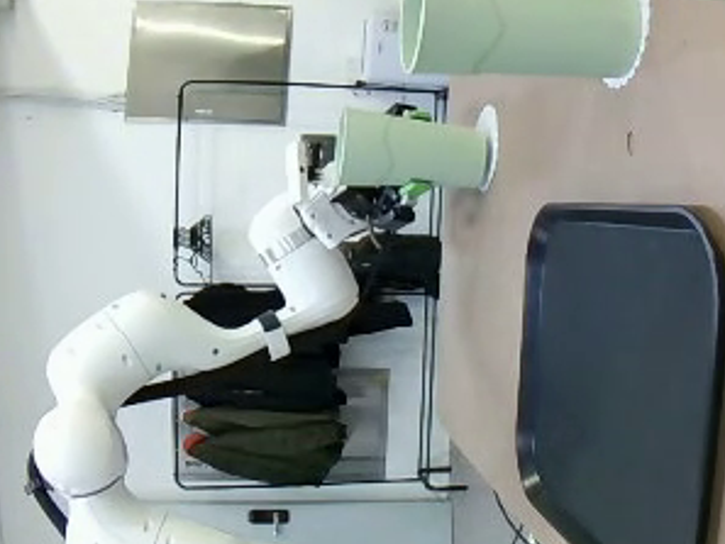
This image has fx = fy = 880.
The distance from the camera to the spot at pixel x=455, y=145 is 0.971 m.
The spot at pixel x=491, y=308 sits 0.946 m from the camera.
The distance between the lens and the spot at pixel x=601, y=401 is 0.633 m.
